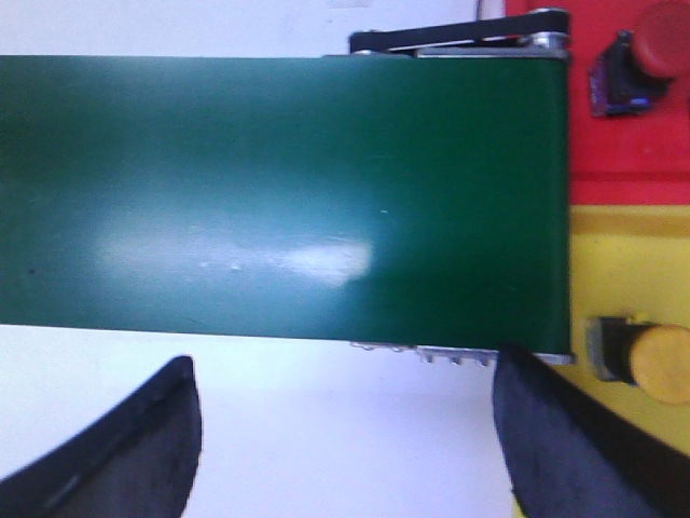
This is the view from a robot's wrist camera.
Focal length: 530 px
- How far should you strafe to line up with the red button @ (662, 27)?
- Right by 0.155 m
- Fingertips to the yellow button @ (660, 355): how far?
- Around 0.205 m
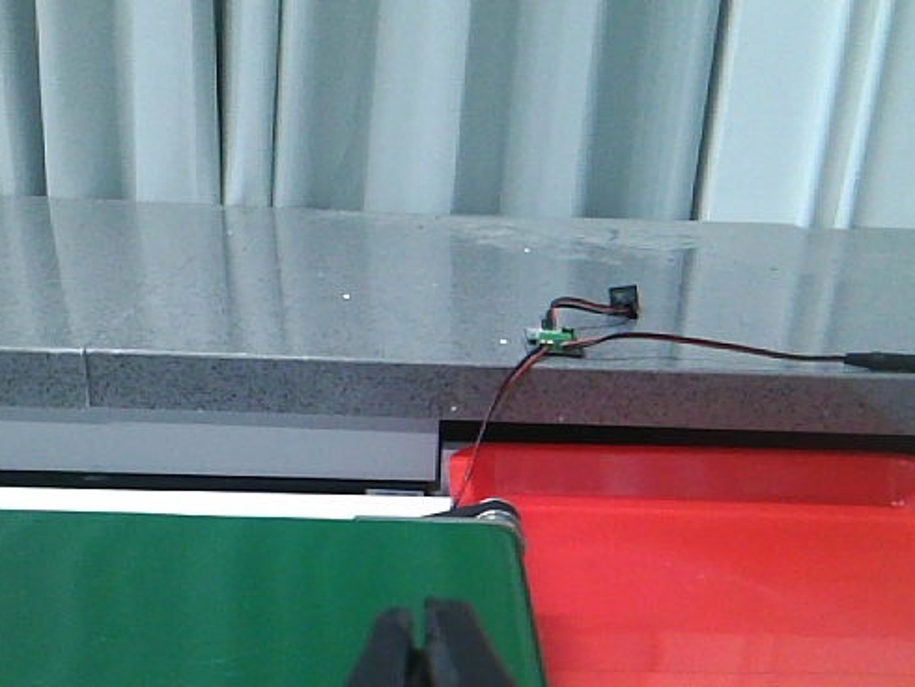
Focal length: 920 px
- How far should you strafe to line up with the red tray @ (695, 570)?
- Right by 0.154 m
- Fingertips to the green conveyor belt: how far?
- Around 0.274 m
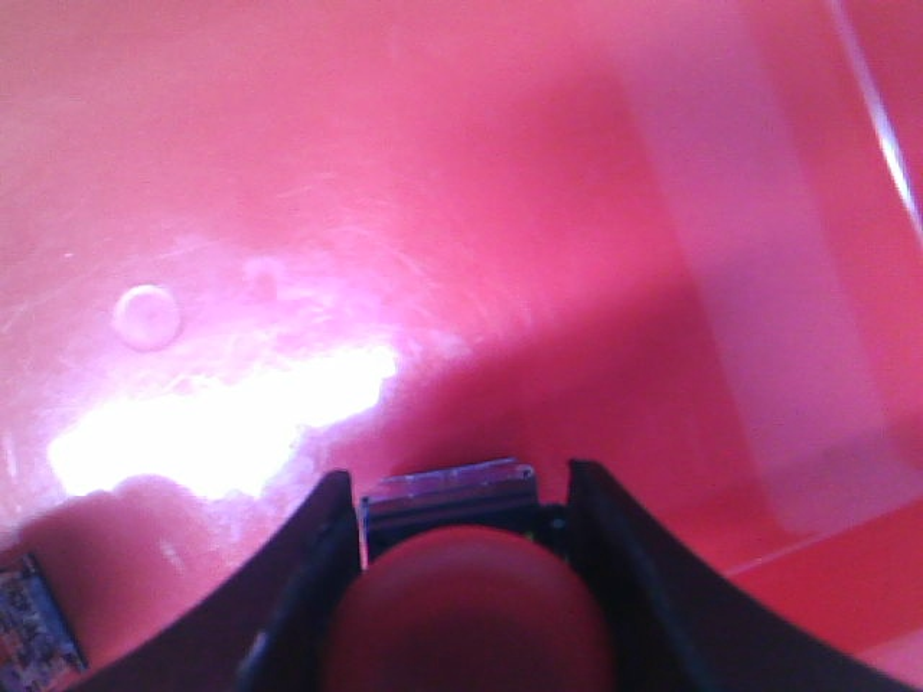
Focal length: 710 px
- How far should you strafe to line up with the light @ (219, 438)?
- Left by 0.060 m
